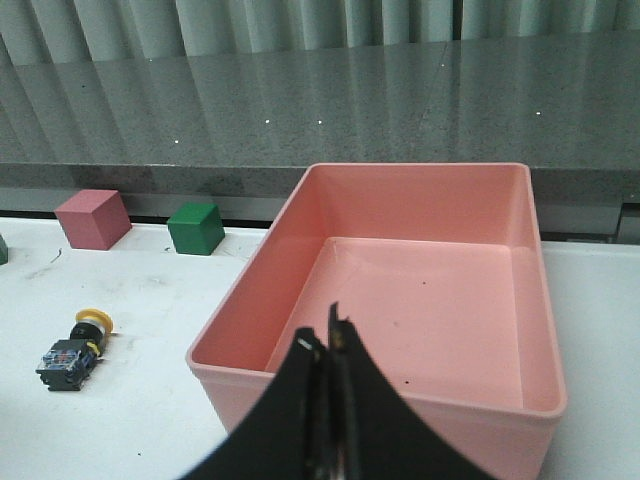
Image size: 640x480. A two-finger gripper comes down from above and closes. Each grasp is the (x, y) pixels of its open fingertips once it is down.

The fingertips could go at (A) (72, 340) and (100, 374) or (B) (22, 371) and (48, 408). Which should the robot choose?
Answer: A

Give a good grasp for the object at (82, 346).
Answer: [[27, 385], [115, 363]]

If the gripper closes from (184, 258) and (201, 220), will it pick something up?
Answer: No

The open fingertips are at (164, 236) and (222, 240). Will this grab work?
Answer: Yes

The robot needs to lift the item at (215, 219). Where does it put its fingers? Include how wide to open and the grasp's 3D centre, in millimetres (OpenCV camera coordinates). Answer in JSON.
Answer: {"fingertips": [[165, 238], [228, 232]], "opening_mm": 85, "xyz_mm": [-156, 9, 640]}

